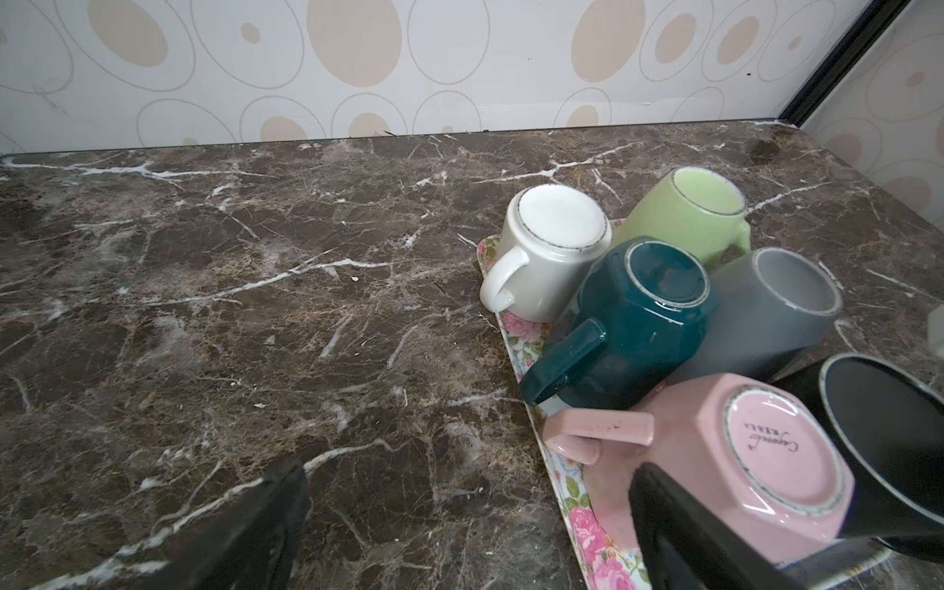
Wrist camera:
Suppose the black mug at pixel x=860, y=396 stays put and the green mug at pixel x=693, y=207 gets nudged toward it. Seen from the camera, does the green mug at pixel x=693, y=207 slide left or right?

Right

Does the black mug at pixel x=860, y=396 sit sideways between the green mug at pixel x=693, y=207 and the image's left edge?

No

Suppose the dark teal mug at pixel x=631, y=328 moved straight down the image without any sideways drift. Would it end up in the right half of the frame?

Yes

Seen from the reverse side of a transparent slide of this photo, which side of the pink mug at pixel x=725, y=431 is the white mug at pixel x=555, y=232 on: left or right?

Right

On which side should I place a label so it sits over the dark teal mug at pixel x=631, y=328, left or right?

Right

